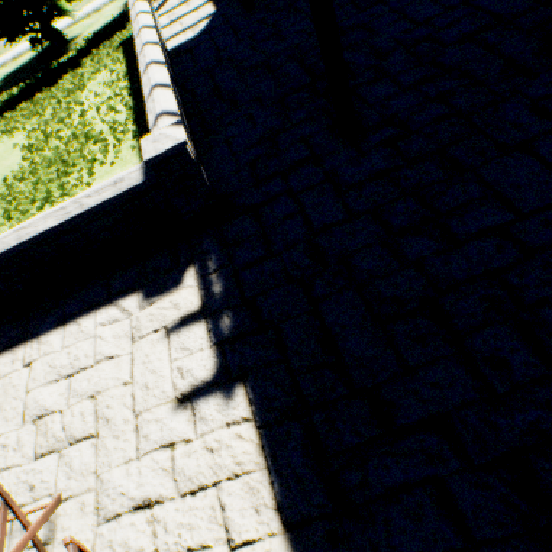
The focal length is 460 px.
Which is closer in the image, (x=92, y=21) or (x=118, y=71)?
(x=118, y=71)

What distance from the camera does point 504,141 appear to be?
14.6ft

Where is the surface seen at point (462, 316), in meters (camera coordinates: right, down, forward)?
(1.28, 0.30, 3.41)

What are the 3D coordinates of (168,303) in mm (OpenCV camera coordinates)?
(-1062, 281, 4433)

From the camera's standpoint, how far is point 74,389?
160 inches

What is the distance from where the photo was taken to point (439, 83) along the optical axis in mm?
5330

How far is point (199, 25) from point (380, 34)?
421cm

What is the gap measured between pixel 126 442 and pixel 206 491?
0.86 m

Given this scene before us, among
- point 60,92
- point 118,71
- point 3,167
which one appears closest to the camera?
point 3,167

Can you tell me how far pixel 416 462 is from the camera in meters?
2.84

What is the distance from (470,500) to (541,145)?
3.05 m

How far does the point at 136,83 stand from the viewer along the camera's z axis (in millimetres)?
8860

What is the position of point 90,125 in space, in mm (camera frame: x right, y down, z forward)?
(-3297, -2626, 8113)

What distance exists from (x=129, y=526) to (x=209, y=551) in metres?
0.66

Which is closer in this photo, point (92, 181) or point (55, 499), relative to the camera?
point (55, 499)

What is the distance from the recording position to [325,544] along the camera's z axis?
2.66 metres

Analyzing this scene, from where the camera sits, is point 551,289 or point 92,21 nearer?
point 551,289

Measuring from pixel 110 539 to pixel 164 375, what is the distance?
1.32m

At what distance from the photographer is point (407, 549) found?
2.54m

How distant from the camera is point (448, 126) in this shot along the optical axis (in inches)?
190

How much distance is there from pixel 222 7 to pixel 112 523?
30.4 ft

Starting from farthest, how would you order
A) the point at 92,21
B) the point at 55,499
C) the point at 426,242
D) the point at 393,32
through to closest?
the point at 92,21 > the point at 393,32 > the point at 426,242 > the point at 55,499

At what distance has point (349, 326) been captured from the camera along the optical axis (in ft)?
11.9
